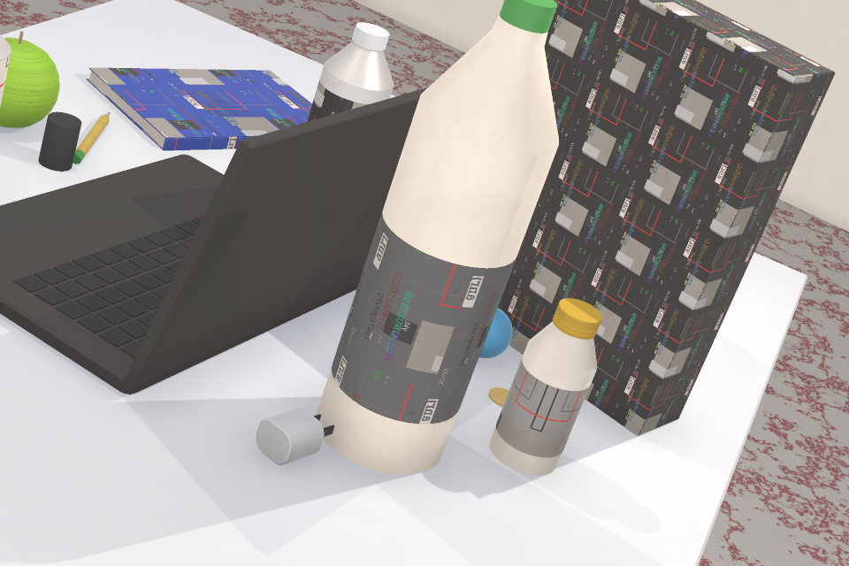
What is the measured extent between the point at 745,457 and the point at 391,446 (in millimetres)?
2167

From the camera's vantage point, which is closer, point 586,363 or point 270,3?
point 586,363

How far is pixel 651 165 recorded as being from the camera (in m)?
1.077

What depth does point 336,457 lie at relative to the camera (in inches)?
38.44

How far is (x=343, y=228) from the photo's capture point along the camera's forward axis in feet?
3.520

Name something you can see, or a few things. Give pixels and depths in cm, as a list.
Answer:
- pen (91,138): 126.3 cm

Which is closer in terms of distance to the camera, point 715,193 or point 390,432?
point 390,432

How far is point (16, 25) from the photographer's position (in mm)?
3838

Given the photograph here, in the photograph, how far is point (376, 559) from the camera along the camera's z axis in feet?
2.940

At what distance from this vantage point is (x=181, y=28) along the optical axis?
5.197 feet

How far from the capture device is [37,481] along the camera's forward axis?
863 millimetres

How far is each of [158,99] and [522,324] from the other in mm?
417

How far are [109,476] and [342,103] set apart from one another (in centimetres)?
51.3

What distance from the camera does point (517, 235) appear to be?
923 millimetres

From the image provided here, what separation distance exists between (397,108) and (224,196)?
168 mm

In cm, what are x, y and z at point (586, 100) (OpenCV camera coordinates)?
(11.7, -13.2, 110.4)

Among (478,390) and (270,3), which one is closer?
(478,390)

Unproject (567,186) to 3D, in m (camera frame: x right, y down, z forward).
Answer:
(0.105, -0.071, 1.127)
